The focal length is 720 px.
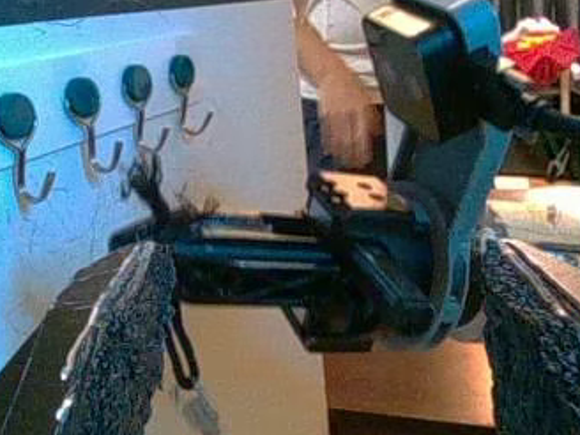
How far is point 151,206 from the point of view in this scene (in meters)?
0.25

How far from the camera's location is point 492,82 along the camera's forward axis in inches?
8.78

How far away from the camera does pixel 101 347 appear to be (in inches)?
3.27

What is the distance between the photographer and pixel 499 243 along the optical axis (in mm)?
111

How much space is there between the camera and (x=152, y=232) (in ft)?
0.81

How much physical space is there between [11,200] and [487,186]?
15.4cm

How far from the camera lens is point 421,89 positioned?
0.764 feet

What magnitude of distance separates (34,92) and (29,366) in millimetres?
177

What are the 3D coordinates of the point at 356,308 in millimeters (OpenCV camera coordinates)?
(21, 29, 237)

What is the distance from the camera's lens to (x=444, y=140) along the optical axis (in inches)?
9.43

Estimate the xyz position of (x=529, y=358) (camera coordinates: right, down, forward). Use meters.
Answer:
(0.030, 0.017, 0.094)

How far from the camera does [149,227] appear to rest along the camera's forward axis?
249 millimetres

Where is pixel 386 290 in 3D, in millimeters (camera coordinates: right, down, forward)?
(29, 22, 227)

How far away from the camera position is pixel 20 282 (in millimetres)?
236
